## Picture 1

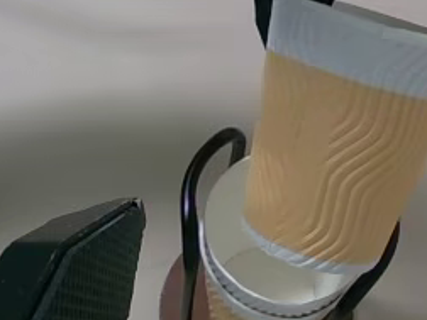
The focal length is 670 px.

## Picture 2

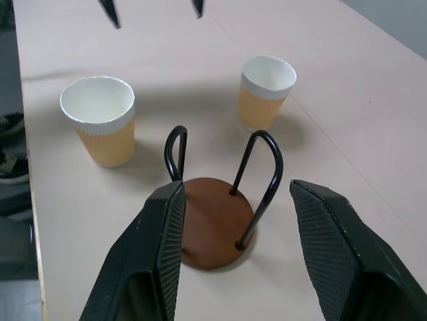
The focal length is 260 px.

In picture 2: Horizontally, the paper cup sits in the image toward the left.
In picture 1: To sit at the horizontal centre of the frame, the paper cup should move left.
